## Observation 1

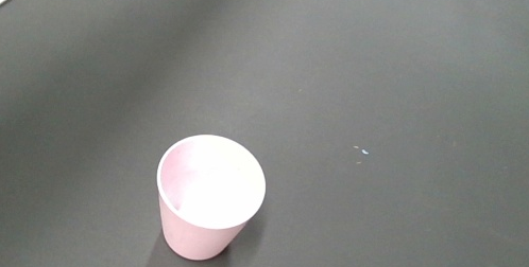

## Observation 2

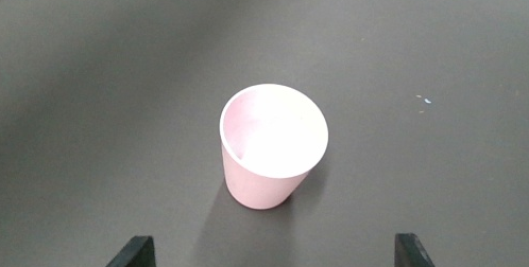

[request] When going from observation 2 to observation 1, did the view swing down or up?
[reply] Up.
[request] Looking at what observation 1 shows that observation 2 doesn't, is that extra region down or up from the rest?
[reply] Up.
